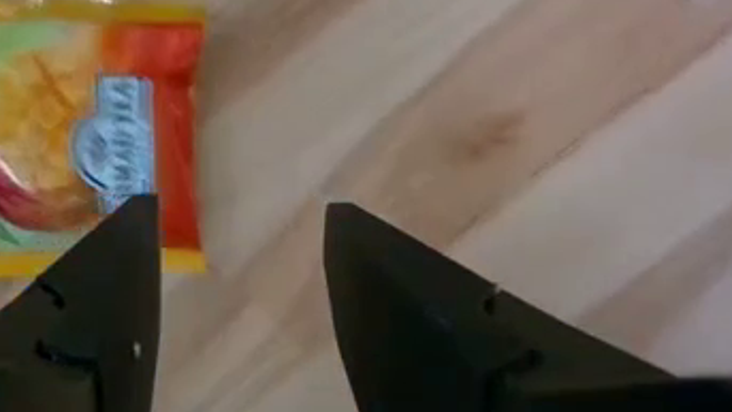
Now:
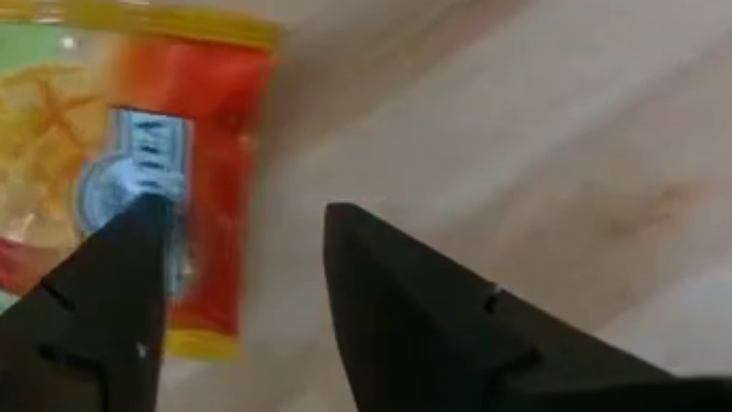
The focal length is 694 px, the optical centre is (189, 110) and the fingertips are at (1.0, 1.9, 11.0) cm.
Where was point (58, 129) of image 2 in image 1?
[53, 96]
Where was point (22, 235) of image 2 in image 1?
[30, 180]
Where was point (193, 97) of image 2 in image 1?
[150, 64]
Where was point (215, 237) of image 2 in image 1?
[177, 170]
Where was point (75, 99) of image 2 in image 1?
[64, 73]
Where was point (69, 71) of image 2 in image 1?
[59, 52]
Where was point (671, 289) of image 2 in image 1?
[519, 198]
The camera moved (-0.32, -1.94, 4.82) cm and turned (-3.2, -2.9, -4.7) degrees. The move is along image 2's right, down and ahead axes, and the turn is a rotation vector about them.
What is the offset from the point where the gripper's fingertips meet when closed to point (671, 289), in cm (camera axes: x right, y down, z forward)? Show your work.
Match in image 1: (519, 198)
Lens distortion: small
With the camera's turn undone = (519, 198) rotated by (3.2, 2.9, 4.7) degrees = (554, 189)
Disparity in x = 554 - 671 = -117 px
Pixels from centre = 554 - 189 = 365 px
Depth = (focal length * move right - pixels from centre * move ahead) / disparity = (694 * (-0.32) - 365 * 4.82) / (-117) = (-222.08 - 1759.3) / (-117) = -1981.38 / (-117) = 16.9 cm
Right of the camera ~ 11.9 cm
Down from the camera ~ 4.4 cm
From the fingertips = (right, down, depth) - fingertips = (11.9, 4.4, 16.9) - (1.0, 1.9, 11.0) = (10.9, 2.5, 5.9) cm
If I closed now, would that point be between the fingertips? no
